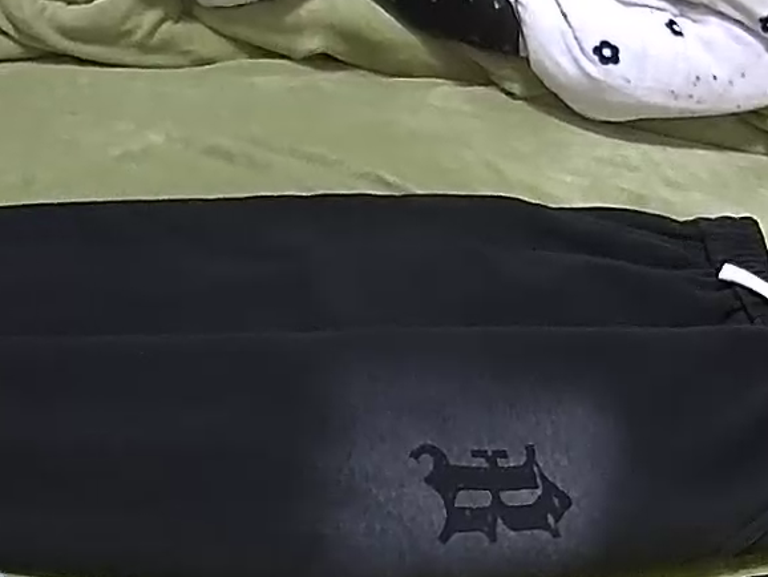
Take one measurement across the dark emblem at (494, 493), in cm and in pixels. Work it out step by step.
Actual size: about 6.2 cm
Endpoints: (436, 493), (568, 493)
Size in the image = 568 - 436 = 132 px
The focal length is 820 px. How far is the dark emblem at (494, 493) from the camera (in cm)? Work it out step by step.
Distance = focal length * actual size / size in the image = 820 * 6.2 / 132 = 38.5 cm
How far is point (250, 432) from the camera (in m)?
0.383
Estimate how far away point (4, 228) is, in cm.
54.4
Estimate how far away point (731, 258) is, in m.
0.532
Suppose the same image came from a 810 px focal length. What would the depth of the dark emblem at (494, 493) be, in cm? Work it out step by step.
Distance = focal length * actual size / size in the image = 810 * 6.2 / 132 = 38.0 cm
